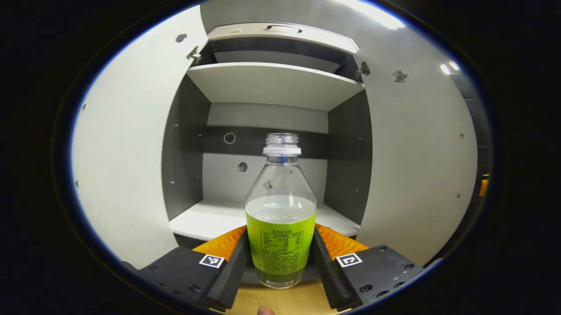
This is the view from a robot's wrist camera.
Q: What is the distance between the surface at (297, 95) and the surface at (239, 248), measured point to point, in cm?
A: Approximately 48.1 centimetres.
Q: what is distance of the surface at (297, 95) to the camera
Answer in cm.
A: Approximately 42.7 centimetres.
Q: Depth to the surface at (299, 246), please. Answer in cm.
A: Approximately 9.2 centimetres.
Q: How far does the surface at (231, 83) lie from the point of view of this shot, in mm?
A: Approximately 348 millimetres.
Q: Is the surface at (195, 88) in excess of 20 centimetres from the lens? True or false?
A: True.
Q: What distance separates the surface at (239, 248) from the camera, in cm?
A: Approximately 8.8 centimetres.
